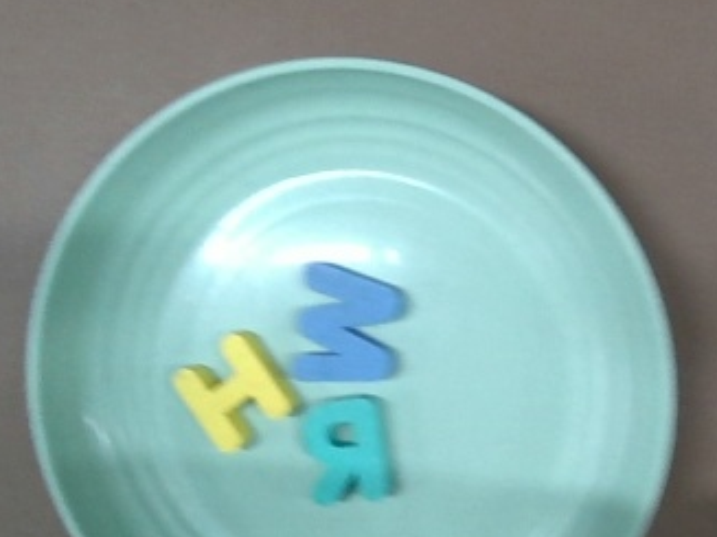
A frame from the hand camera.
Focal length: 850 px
How far away does the surface at 58,64 sit from the point where this was shot in cm? Use a full sentence.
From the lens, the surface at 58,64 is about 30.9 cm away.
Distance from camera to the surface at 18,209 minus distance to the surface at 505,413: what is it in cm? Use a full sentence.
The additional distance from the camera to the surface at 18,209, beyond the surface at 505,413, is 4.8 cm.
Estimate how far the surface at 496,279 lies from the surface at 58,64 in the physical scene. Use cm. Use a full sentence.
The surface at 58,64 and the surface at 496,279 are 16.4 cm apart.
In this picture, how far from the camera is the surface at 496,279 in cm? Use a full sentence.
The surface at 496,279 lies at roughly 26.5 cm from the camera.
how far between the surface at 99,14 and the surface at 505,413
Use cm. Use a full sentence.
The actual distance between the surface at 99,14 and the surface at 505,413 is close to 18.7 cm.
